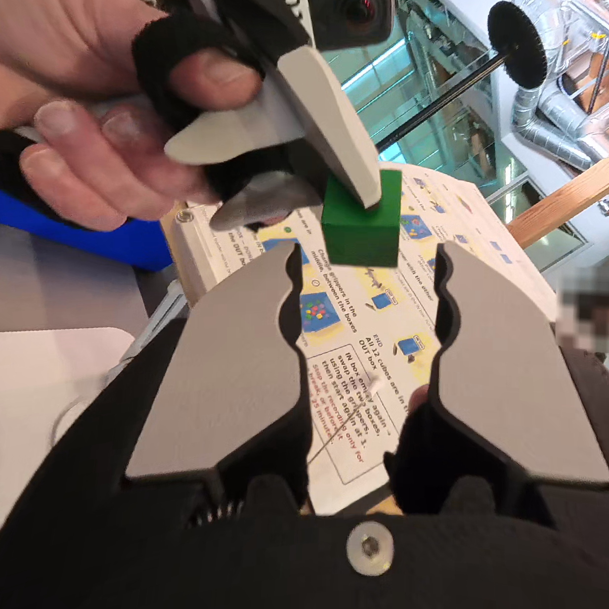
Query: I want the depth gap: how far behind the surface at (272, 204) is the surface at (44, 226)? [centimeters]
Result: 26.9 centimetres
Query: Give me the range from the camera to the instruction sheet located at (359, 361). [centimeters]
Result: 29.5 centimetres
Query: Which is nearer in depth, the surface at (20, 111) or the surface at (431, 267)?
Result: the surface at (20, 111)
